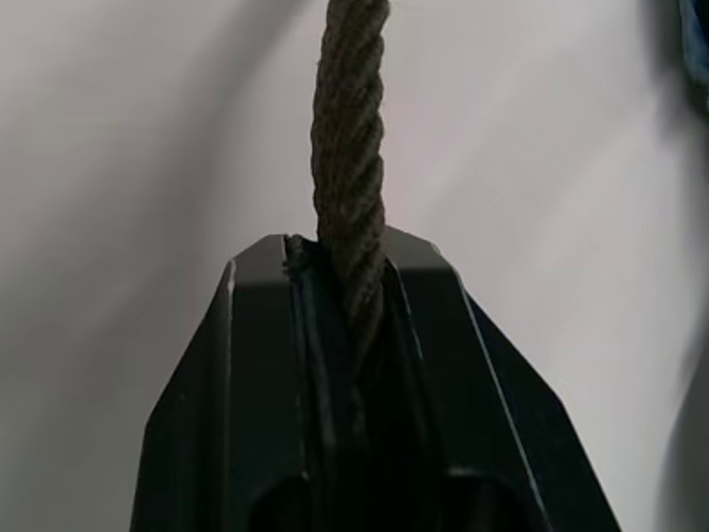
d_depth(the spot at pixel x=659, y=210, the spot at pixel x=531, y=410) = 103 millimeters
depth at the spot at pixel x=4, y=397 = 115 millimeters
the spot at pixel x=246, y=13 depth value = 150 millimeters
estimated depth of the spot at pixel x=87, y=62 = 137 millimeters
